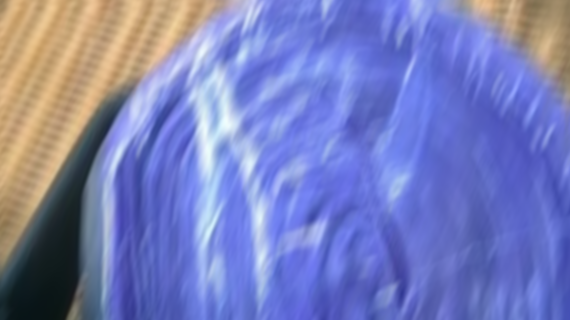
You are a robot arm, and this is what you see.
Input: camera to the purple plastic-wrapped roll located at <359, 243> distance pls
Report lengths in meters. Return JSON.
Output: {"result_m": 0.086}
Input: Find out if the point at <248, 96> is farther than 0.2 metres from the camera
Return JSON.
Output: {"result": false}
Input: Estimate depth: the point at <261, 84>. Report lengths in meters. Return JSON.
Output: {"result_m": 0.092}
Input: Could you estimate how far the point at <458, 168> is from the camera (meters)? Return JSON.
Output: {"result_m": 0.088}
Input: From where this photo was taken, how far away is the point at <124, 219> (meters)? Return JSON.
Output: {"result_m": 0.091}
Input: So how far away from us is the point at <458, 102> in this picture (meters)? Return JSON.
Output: {"result_m": 0.091}
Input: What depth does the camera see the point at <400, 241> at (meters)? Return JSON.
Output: {"result_m": 0.086}
